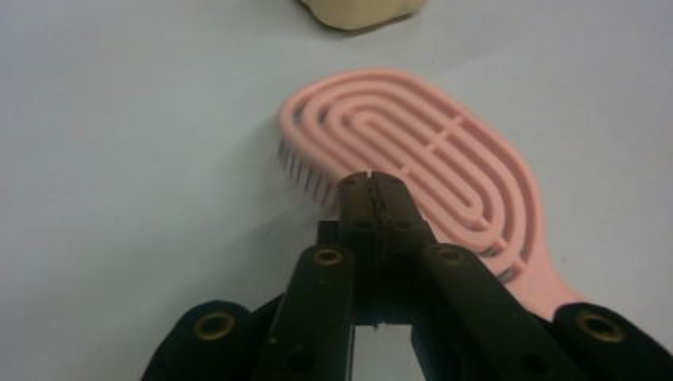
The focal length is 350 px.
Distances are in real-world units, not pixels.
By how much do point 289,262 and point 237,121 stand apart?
76 mm

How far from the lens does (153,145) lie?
0.157 meters

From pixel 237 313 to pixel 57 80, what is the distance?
17.6 centimetres

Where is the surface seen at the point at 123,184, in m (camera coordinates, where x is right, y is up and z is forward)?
(-0.091, 0.003, 0.147)

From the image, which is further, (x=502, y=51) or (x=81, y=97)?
(x=502, y=51)

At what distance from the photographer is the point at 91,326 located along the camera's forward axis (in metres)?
0.121

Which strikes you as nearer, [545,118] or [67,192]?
[67,192]

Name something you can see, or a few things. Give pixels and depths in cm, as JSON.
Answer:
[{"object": "pink brush", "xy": [429, 159], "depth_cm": 13.9}]

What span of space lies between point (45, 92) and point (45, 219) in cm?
6.8

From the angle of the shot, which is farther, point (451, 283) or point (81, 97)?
point (81, 97)

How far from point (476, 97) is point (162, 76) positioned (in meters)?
0.171

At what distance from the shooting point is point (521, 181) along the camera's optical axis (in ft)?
0.458

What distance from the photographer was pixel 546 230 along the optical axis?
162mm

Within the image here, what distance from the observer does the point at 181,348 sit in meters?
0.054

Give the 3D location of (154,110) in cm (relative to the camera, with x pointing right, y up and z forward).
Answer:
(-8.8, 3.9, 16.6)

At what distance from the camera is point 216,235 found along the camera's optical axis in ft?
0.464

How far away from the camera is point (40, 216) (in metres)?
0.136

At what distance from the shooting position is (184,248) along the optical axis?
13.8 cm
